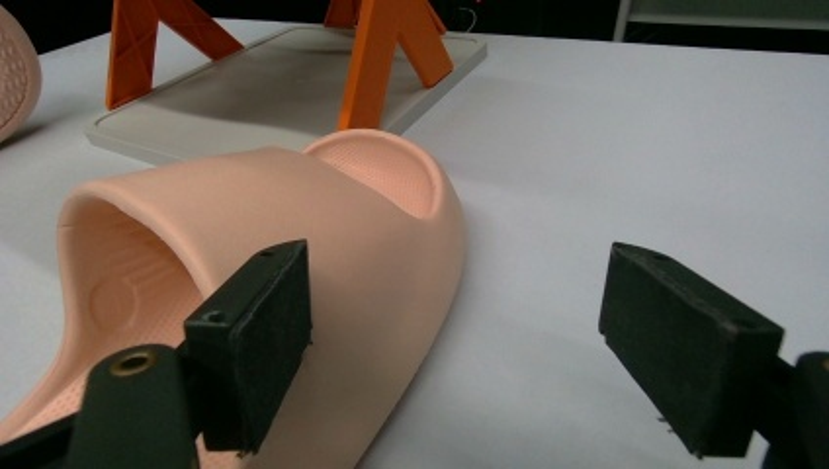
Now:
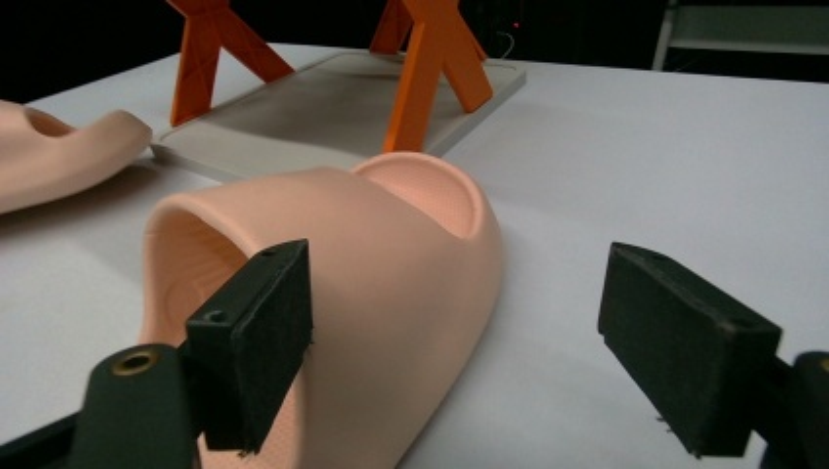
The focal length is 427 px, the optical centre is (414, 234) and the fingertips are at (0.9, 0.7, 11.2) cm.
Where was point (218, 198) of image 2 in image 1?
[139, 184]
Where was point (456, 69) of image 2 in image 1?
[413, 42]
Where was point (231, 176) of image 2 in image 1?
[168, 159]
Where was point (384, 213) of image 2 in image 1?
[333, 195]
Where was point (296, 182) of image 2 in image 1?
[235, 164]
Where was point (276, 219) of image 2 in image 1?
[209, 207]
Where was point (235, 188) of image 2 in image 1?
[162, 173]
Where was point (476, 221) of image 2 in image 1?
[435, 200]
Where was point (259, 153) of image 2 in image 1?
[205, 135]
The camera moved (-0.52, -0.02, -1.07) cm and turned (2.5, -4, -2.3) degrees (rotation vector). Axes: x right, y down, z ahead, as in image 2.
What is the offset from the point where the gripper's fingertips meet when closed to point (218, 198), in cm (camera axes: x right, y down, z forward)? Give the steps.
In image 1: (139, 184)
Lens distortion: small
Corrected for the turn = (139, 184) rotated by (-2.5, 4, 2.3) degrees = (182, 195)
Disparity in x = 182 - 218 = -36 px
Pixels from centre = 182 - 414 = -232 px
Depth = (focal length · move right - pixels from centre · move ahead) / disparity = (427 · (-0.52) - (-232) · (-1.07)) / (-36) = (-222.04 - 248.24) / (-36) = -470.28 / (-36) = 13.1 cm
Right of the camera = (x - centre x) · depth / focal length = (218 - 414) · 13.1 / 427 = -6.0 cm
Down from the camera = (y - centre y) · depth / focal length = (198 - 234) · 13.1 / 427 = -1.1 cm
From the fingertips = (right, down, depth) - fingertips = (-6.0, -1.1, 13.1) - (0.9, 0.7, 11.2) = (-6.9, -1.8, 1.9) cm
Between the fingers? no
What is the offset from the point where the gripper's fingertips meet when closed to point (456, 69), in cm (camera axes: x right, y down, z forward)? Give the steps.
In image 1: (413, 42)
Lens distortion: small
Corrected for the turn = (413, 42) rotated by (-2.5, 4, 2.3) degrees = (450, 64)
Disparity in x = 450 - 456 = -6 px, too small to triangulate
Depth by eye ≈ 28.3 cm
Right of the camera = (x - centre x) · depth / focal length = (456 - 414) · 28.3 / 427 = 2.8 cm
Down from the camera = (y - centre y) · depth / focal length = (69 - 234) · 28.3 / 427 = -10.9 cm
From the fingertips = (right, down, depth) - fingertips = (2.8, -10.9, 28.3) - (0.9, 0.7, 11.2) = (1.9, -11.6, 17.1) cm
Between the fingers? no
